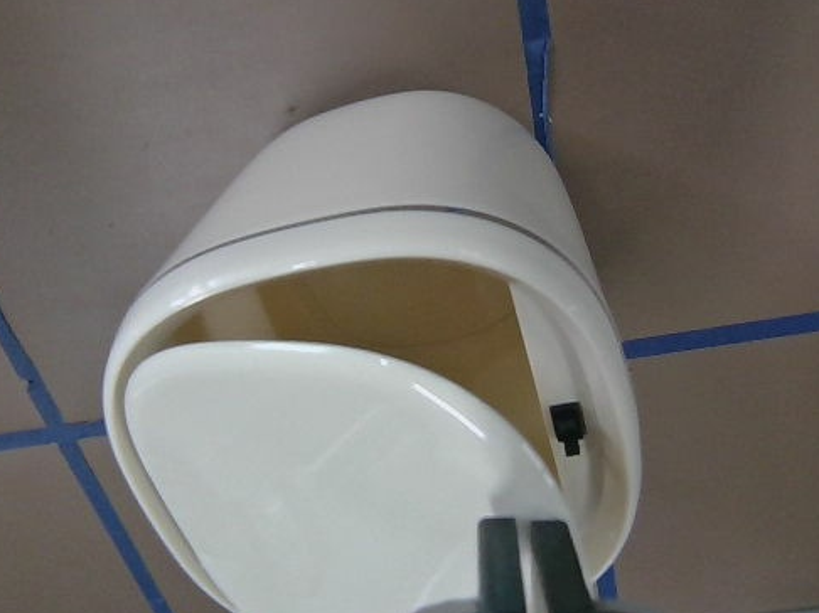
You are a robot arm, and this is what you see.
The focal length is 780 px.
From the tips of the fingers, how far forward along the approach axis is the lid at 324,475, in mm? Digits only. 17
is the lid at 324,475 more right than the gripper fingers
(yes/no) no
